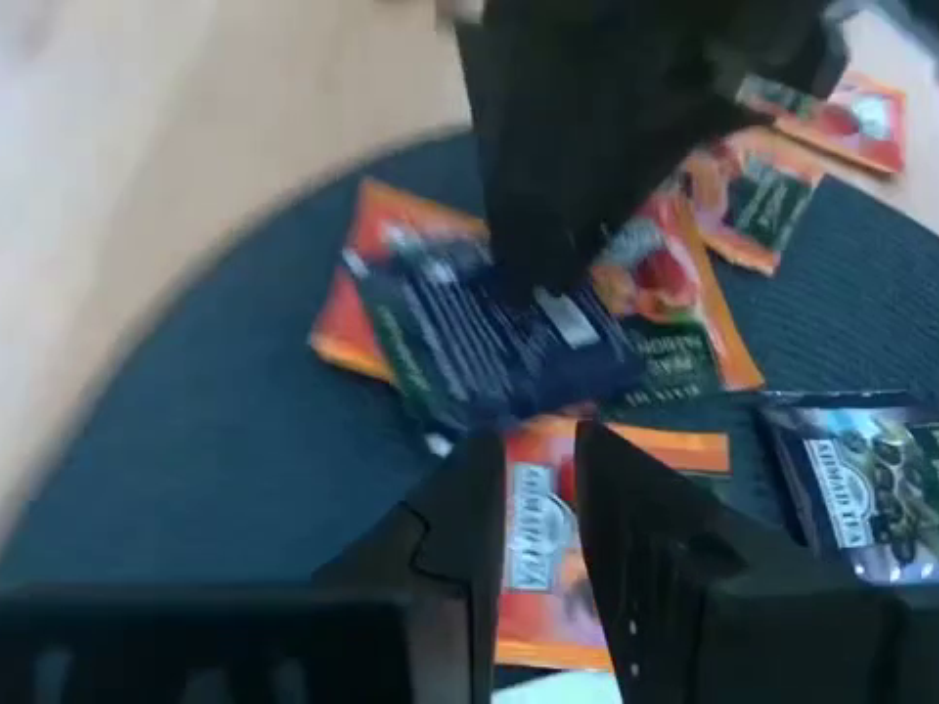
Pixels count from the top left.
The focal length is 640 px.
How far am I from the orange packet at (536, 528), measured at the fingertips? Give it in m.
0.060 m
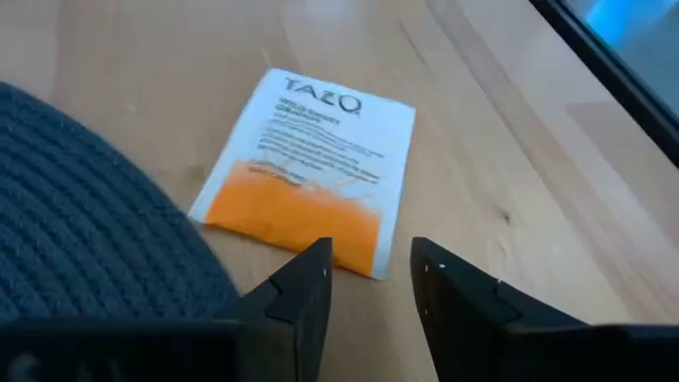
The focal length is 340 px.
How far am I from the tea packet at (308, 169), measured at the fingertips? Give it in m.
0.044 m
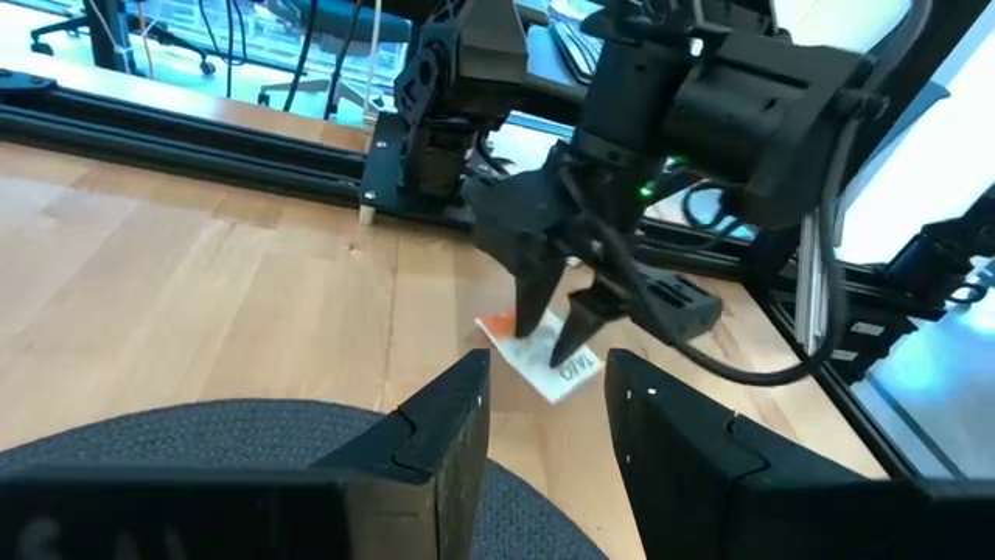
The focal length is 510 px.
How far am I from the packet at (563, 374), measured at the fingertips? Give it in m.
0.251 m
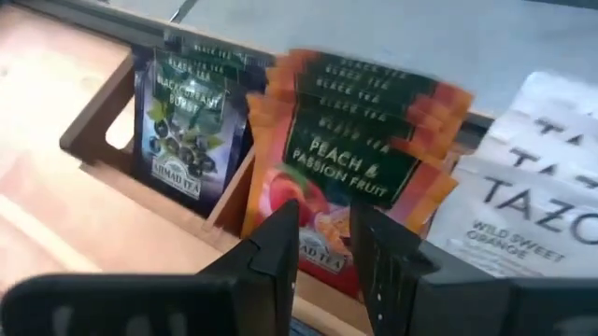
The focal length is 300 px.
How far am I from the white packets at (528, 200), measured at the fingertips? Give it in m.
0.062 m
